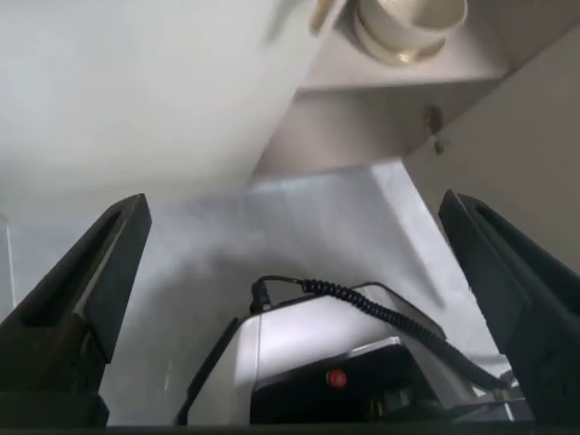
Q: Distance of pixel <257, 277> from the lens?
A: About 80.6 cm.
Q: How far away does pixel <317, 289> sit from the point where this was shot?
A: About 59.3 cm.
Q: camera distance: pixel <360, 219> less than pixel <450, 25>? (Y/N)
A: N.
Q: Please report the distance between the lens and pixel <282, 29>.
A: About 31.3 cm.
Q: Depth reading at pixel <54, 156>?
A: About 39.5 cm.
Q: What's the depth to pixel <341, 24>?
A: About 55.2 cm.
